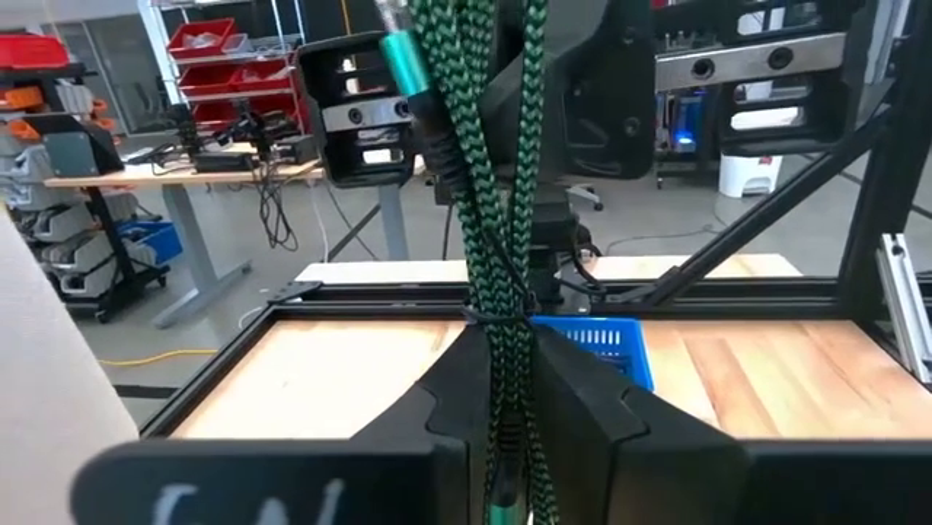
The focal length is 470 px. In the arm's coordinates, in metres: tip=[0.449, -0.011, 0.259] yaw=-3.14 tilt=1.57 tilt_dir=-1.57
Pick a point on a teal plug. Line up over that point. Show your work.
Teal plug: at (404, 59)
Going straight down, the gripper lands at: (513, 349)
Error right in the picture ≈ -0.018 m
Error up in the picture ≈ -0.004 m
Picture right, in the arm's axes = (cos(yaw), sin(yaw)) = (cos(-3.14), sin(-3.14)) = (-1.000, -0.002)
Picture up, in the arm's axes = (-sin(yaw), cos(yaw)) = (0.002, -1.000)
Move = error right × picture right + error up × picture up = -0.018 × (-1.000, -0.002) + (-0.004) × (0.002, -1.000) = (0.018, 0.004) m
New position = tip + move = (0.449, -0.011) + (0.018, 0.004) = (0.467, -0.007) m
Distance to move = √(0.018² + 0.004²) = 0.018 m
Already lined up (within 0.02 m)? 0.018 < 0.02, so yes
